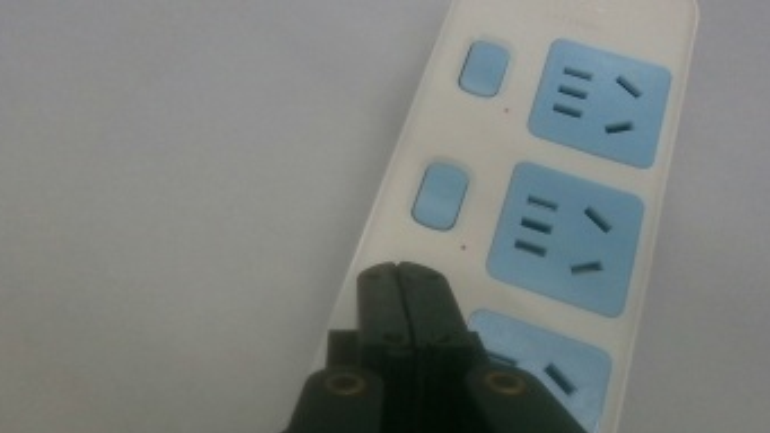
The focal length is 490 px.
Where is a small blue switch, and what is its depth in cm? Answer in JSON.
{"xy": [443, 190], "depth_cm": 12.7}
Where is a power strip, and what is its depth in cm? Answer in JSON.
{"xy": [522, 192], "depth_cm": 12.7}
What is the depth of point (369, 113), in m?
0.17
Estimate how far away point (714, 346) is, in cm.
14.6
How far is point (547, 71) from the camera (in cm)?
13.7
